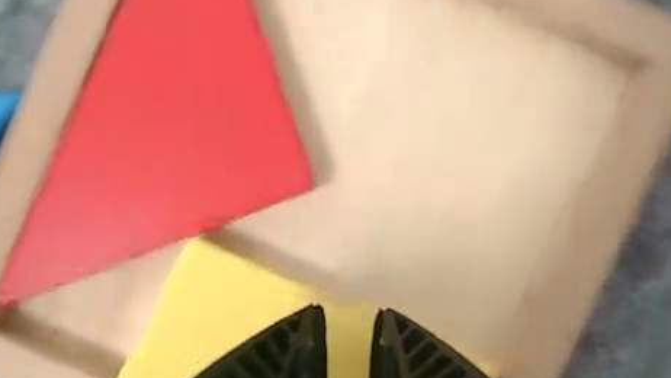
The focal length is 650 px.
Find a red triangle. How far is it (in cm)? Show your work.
Position in the image: (179, 143)
Endpoints: (86, 81), (310, 179)
Apparent span = √((310 - 86)² + (179 - 81)²) = 244 px
Actual span ≈ 4.8 cm
Distance = focal length · actual span / apparent span = 650 · 4.8 / 244 = 12.8 cm
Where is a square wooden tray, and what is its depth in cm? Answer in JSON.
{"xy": [488, 101], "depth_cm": 14.0}
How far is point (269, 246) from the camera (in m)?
0.140
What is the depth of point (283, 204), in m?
0.140
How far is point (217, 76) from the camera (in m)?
0.130
